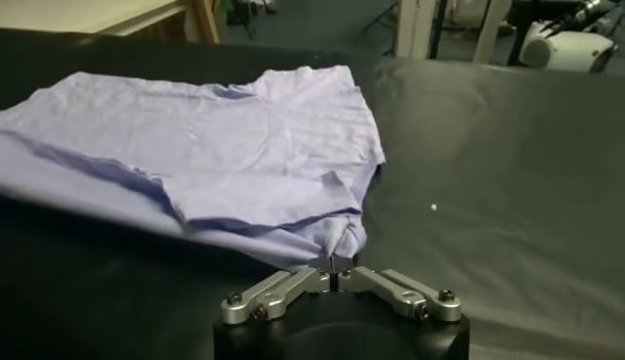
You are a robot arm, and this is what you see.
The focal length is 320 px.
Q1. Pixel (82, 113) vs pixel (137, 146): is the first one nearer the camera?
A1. no

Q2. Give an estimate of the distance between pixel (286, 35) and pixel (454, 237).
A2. They're about 3.321m apart.

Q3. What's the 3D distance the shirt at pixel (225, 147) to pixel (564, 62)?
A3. 2.688m

